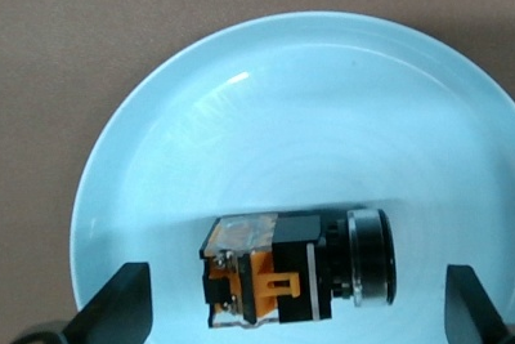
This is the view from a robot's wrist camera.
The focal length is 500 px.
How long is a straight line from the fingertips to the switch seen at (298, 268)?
Approx. 0.7 centimeters
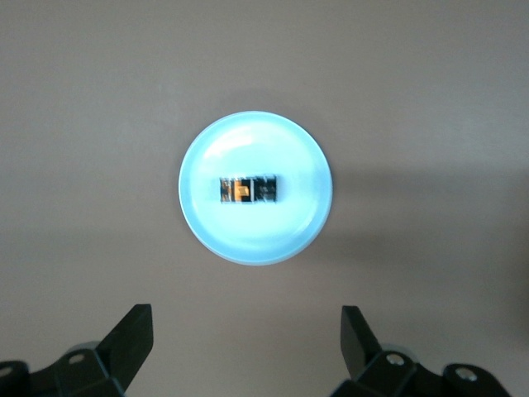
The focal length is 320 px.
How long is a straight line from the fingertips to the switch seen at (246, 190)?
Approx. 22.9 centimeters
